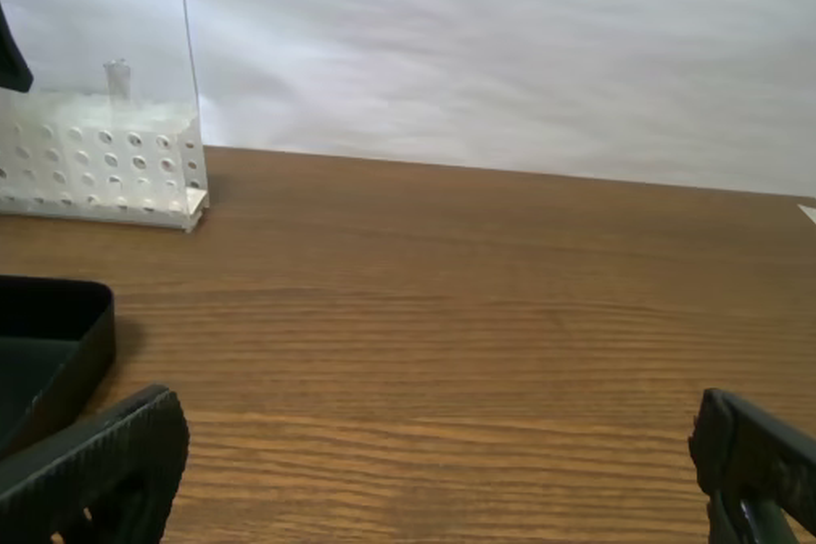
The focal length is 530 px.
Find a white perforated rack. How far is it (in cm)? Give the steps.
Pixel: (58, 155)
Edges: (65, 216), (74, 94)
Apparent size = sqrt((74 - 65)^2 + (216 - 94)^2) = 122 px
Actual size: about 10.0 cm
Depth = focal length * actual size / apparent size = 530 * 10.0 / 122 = 43.4 cm
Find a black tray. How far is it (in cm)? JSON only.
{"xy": [18, 332], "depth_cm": 32.1}
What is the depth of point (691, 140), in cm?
62.8
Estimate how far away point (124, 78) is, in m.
0.409
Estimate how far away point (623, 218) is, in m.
0.568
